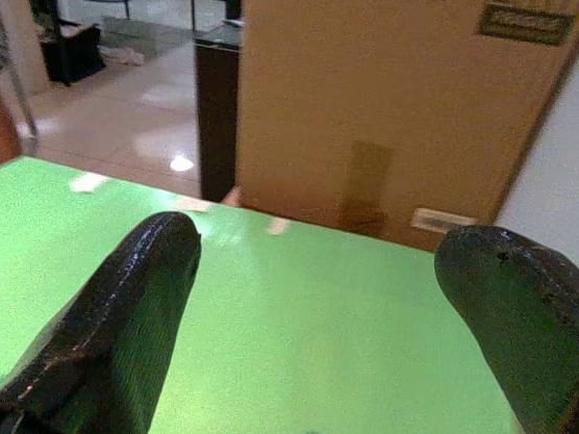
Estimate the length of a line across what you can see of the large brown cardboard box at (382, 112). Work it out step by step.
Physical span ≈ 32.2 cm
Opposite edges: (241, 112), (543, 112)
Apparent span = 543 - 241 = 302 px
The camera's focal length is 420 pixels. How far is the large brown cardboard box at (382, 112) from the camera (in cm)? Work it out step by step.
Distance = focal length × physical span / apparent span = 420 × 32.2 / 302 = 44.8 cm
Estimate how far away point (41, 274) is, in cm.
40.2
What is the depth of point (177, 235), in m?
0.089
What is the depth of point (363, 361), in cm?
35.9
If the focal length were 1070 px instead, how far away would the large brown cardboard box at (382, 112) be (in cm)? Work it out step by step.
Distance = focal length × physical span / apparent span = 1070 × 32.2 / 302 = 114.1 cm
